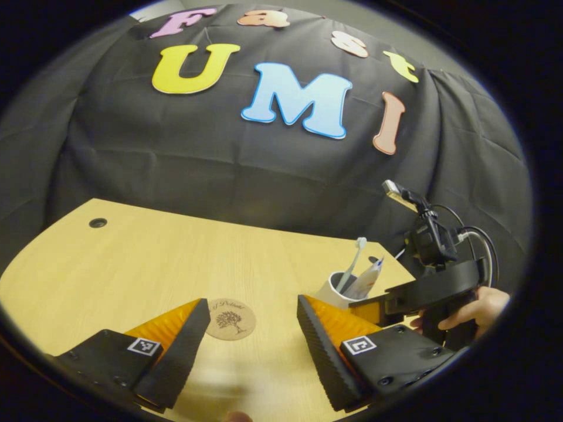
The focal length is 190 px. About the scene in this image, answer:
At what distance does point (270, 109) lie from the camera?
62.6 cm

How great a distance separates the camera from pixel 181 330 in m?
0.078

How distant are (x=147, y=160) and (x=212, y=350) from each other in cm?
74.7

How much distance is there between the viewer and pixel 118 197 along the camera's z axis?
0.594 meters

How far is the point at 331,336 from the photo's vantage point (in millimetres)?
83

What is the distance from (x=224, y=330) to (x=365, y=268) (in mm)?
496

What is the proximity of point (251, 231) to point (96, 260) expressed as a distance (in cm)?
48.3

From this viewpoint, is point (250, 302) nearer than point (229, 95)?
Yes

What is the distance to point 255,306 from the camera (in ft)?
1.056

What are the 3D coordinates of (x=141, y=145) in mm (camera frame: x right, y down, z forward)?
(-543, -308, 546)

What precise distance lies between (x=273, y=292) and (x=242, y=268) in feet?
0.346

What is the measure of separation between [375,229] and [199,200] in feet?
2.808

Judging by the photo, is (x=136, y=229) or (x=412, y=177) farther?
(x=412, y=177)

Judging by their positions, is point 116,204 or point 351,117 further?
point 351,117

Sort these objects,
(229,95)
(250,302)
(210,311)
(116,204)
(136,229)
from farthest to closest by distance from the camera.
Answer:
(229,95), (116,204), (136,229), (250,302), (210,311)

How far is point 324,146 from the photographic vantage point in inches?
27.73

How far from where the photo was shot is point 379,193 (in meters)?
0.812

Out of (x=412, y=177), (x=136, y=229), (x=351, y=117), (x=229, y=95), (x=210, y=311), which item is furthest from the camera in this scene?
(x=412, y=177)

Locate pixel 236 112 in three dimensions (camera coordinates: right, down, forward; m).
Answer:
(-0.154, -0.425, 0.602)

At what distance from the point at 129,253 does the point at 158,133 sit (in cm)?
53.1

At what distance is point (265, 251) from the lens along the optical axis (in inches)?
20.82

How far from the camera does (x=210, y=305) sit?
11.16 inches

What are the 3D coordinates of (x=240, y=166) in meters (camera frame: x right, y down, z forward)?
(-0.154, -0.193, 0.683)
